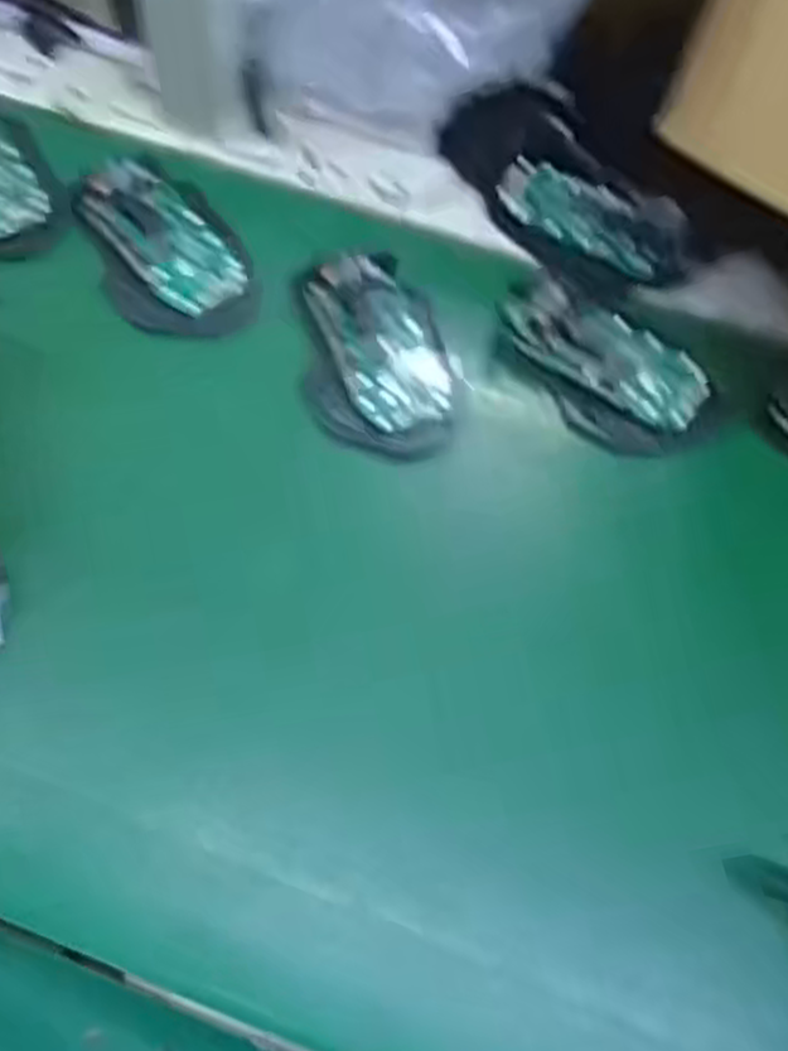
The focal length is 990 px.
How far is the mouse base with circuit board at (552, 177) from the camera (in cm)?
52.4
